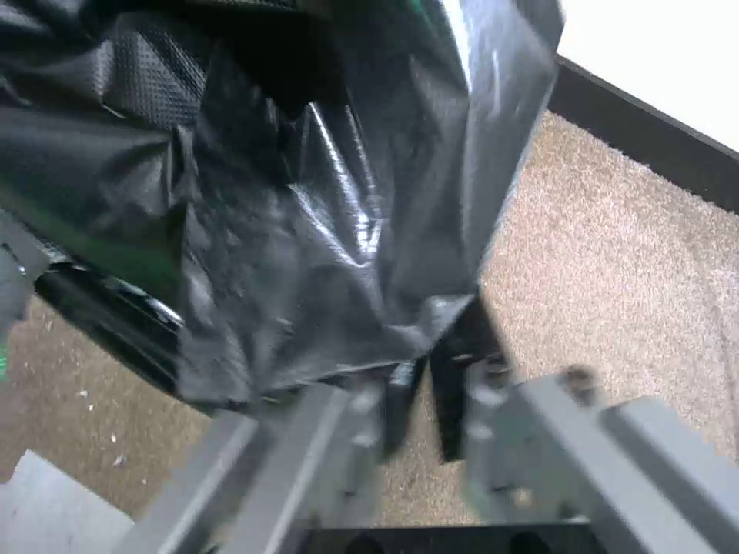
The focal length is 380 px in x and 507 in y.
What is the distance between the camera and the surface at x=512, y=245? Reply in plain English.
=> 396 millimeters, roughly.
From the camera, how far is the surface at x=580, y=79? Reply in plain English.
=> Estimated at 429 millimeters.
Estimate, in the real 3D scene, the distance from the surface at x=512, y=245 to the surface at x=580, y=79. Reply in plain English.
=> It's about 177 millimeters.
